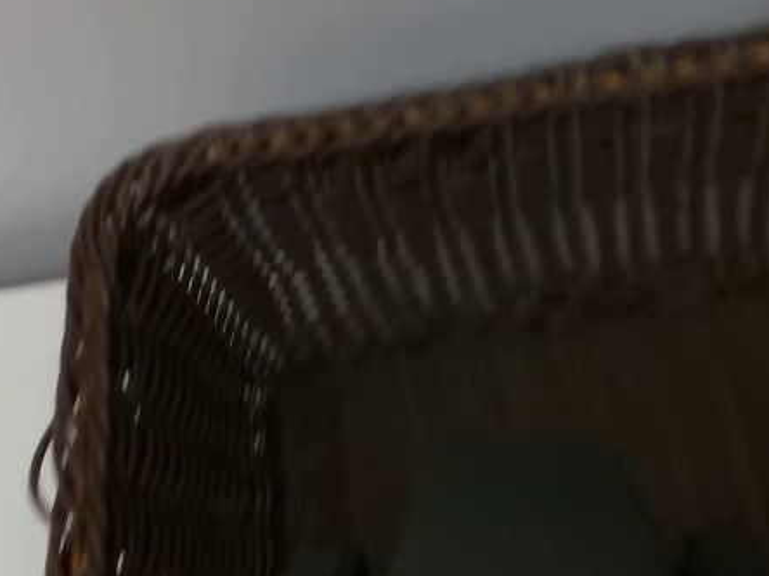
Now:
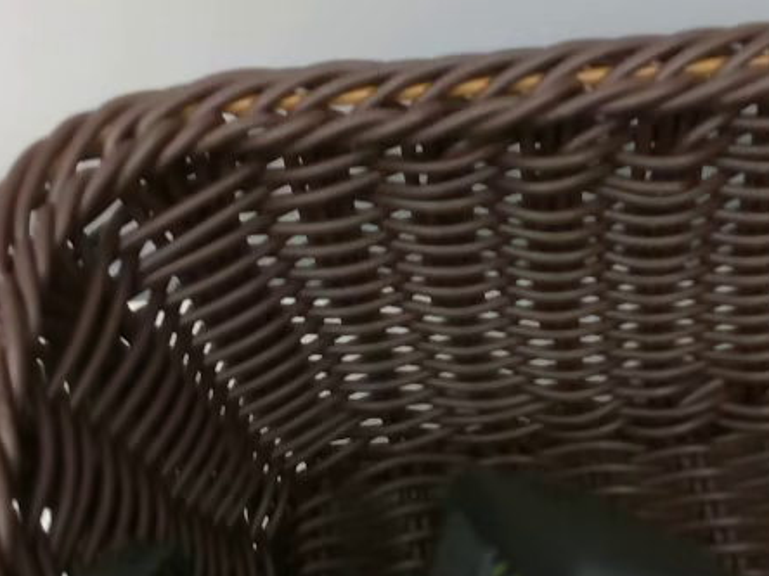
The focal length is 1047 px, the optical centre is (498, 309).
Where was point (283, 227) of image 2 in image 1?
[249, 213]
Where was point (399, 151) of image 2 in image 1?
[308, 164]
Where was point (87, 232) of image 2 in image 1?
[138, 224]
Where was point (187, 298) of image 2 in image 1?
[198, 258]
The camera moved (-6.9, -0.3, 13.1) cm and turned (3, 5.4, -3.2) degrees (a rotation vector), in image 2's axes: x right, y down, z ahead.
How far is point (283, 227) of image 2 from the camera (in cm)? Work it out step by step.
Match in image 1: (249, 213)
Lens distortion: small
Without the rotation = (249, 213) rotated by (-3, -5.4, 3.2) degrees = (148, 249)
Disparity in x = 148 - 283 = -135 px
Pixels from centre = 148 - 498 = -350 px
Depth = (focal length * move right - pixels from centre * move ahead) / disparity = (1047 * (-6.9) - (-350) * 13.1) / (-135) = (-7224.3 - (-4585)) / (-135) = -2639.3 / (-135) = 19.6 cm
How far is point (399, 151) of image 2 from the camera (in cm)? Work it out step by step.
Match in image 1: (308, 164)
Lens distortion: small
Without the rotation = (308, 164) rotated by (-3, -5.4, 3.2) degrees = (213, 204)
Disparity in x = 213 - 399 = -186 px
Pixels from centre = 213 - 498 = -285 px
Depth = (focal length * move right - pixels from centre * move ahead) / disparity = (1047 * (-6.9) - (-285) * 13.1) / (-186) = (-7224.3 - (-3733.5)) / (-186) = -3490.8 / (-186) = 18.8 cm
